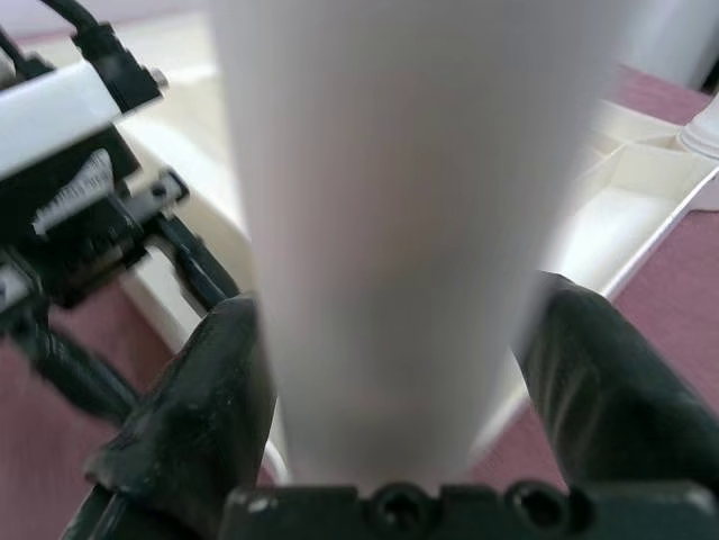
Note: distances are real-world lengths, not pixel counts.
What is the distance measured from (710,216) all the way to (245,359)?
13.80 inches

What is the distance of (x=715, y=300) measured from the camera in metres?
0.247

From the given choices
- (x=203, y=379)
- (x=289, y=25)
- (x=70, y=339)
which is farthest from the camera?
(x=70, y=339)

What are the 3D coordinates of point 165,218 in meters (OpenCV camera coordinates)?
(-0.066, -0.014, 0.155)

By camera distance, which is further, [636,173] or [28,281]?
[636,173]

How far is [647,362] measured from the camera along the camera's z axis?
6.6 centimetres

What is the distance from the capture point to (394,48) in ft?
0.291

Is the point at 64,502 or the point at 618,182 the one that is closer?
the point at 64,502

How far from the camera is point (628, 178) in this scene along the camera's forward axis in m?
0.298

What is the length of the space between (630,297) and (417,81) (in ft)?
0.690

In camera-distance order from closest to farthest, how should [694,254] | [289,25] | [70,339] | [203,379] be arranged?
[203,379] < [289,25] < [70,339] < [694,254]

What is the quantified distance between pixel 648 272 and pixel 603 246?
2.9 cm

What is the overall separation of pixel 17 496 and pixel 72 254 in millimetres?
85

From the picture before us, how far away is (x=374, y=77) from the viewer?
9.1cm

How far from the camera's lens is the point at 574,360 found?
0.227ft

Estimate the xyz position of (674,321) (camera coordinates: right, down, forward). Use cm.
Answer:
(16.3, 3.1, 23.4)

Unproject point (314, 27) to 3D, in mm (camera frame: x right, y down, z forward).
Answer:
(-9, -48, 94)

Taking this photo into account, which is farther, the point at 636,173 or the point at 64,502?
the point at 636,173

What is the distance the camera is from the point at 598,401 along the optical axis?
6.4 cm

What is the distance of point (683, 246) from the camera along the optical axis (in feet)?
0.909

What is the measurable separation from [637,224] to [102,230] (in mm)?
282

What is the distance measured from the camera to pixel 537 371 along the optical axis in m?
0.082
